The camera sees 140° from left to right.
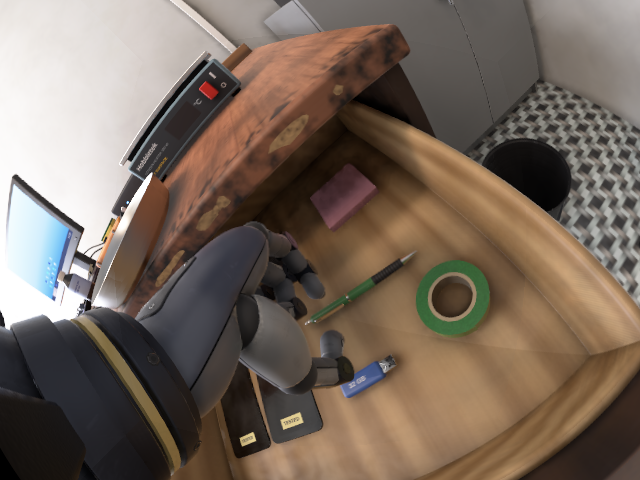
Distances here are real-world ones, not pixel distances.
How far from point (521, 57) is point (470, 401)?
1.145 m

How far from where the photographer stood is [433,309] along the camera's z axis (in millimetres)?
192

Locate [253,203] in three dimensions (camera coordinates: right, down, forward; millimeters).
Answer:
(-116, -64, 446)

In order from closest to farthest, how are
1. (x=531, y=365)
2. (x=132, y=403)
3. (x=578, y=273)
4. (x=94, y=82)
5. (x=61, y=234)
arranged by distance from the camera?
(x=132, y=403) < (x=578, y=273) < (x=531, y=365) < (x=61, y=234) < (x=94, y=82)

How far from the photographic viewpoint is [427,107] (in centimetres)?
66.2

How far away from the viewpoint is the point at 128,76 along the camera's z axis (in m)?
0.621

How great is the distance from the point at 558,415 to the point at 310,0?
69.6 centimetres

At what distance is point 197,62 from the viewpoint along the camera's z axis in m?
0.255

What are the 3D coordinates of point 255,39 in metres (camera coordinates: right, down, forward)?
(-0.228, -0.708, 0.720)

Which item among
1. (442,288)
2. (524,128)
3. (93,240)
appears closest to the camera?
(442,288)

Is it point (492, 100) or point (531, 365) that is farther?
point (492, 100)

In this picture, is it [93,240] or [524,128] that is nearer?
[524,128]

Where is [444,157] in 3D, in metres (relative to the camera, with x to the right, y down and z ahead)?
(0.090, -0.060, 0.169)

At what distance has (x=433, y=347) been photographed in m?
0.193

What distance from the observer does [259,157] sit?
0.166 meters

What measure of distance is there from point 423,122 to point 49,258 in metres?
0.957

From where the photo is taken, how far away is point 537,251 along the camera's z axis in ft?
0.413

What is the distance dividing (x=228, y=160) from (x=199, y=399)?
0.497 ft

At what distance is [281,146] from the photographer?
0.545ft

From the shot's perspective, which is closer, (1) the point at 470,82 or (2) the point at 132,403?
(2) the point at 132,403

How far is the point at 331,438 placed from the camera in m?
0.201

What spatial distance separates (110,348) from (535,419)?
0.211 metres

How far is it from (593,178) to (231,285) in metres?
1.069
